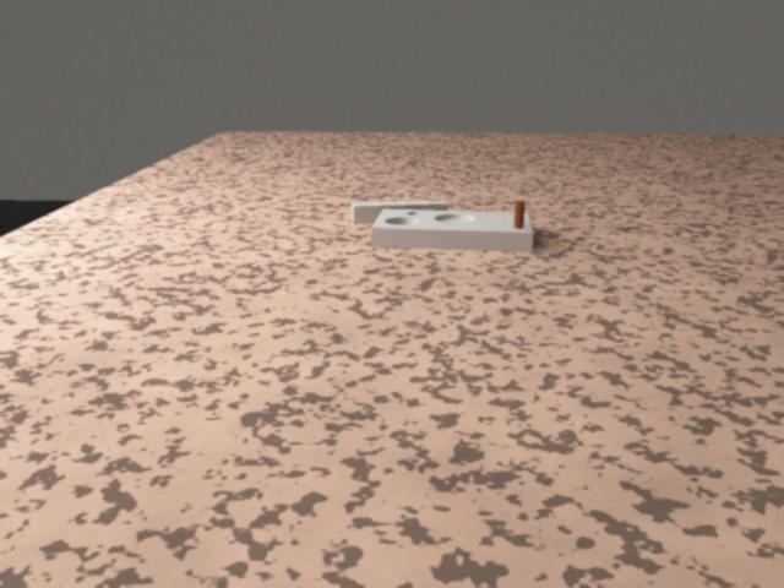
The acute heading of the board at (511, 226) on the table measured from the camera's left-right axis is 7°.
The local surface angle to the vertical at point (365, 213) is 0°.
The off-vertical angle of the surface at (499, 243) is 0°.
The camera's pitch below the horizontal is 18°.
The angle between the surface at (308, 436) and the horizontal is 0°.
